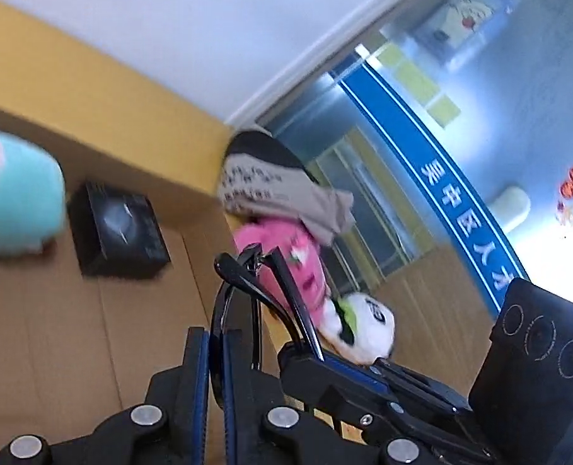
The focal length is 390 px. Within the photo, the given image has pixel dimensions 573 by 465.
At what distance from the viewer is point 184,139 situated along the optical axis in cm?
77.9

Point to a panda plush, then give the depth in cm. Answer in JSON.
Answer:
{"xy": [365, 323], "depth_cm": 74.2}

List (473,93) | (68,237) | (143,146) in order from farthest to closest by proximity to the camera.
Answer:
(473,93), (143,146), (68,237)

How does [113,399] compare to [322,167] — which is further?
[322,167]

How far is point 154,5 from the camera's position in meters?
0.667

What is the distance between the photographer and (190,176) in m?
0.704

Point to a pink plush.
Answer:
(277, 241)

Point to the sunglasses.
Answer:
[245,298]

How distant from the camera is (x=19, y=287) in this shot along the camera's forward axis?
27.9 cm

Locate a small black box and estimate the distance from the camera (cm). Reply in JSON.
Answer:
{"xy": [122, 232], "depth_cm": 37.6}

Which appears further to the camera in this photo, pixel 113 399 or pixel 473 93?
pixel 473 93

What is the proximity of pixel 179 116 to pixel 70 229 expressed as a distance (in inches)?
20.96

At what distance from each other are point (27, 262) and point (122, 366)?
0.446 feet

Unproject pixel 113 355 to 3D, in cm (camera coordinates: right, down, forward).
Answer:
(-16.2, 11.9, 33.0)

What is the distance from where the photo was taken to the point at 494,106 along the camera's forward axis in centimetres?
82.7

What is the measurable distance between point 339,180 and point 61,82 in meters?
0.712

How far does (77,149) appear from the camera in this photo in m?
0.348

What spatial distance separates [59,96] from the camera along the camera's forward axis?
503 millimetres

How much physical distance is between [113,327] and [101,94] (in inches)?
18.23

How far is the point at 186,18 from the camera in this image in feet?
2.390

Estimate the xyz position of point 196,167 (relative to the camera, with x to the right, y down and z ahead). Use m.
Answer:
(-0.175, -0.129, 0.747)
